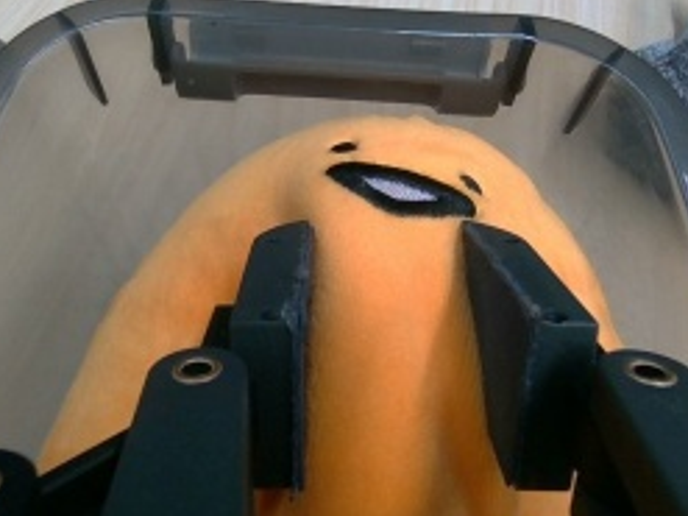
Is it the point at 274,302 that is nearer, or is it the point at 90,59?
the point at 274,302

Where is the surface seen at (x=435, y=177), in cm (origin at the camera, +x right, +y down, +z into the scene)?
(1.8, -1.6, 12.2)

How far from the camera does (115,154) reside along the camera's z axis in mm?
171

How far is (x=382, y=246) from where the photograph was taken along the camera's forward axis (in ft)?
0.326

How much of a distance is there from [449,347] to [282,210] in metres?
0.045

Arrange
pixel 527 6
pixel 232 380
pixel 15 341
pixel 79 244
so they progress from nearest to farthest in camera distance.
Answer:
pixel 232 380, pixel 15 341, pixel 79 244, pixel 527 6

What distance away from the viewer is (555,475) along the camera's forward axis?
0.266 feet

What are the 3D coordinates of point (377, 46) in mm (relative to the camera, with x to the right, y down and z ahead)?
(9, -55, 156)

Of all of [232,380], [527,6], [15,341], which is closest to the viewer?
[232,380]

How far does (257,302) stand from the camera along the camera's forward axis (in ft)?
0.254

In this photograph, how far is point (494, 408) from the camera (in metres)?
0.087

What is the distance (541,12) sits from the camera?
13.63 inches

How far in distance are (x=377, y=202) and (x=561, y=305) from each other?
0.042 m

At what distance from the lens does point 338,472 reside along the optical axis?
8.5 centimetres

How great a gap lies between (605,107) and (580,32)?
2.0 centimetres

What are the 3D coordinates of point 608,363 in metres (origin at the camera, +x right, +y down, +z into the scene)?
(0.031, 0.013, 0.073)

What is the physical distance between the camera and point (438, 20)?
154 mm

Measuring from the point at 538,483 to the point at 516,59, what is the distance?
11.2cm

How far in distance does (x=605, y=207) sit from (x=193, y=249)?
10.3cm

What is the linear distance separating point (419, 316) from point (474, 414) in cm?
1.6

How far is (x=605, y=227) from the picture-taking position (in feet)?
0.505

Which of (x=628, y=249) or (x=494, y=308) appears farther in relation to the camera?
(x=628, y=249)
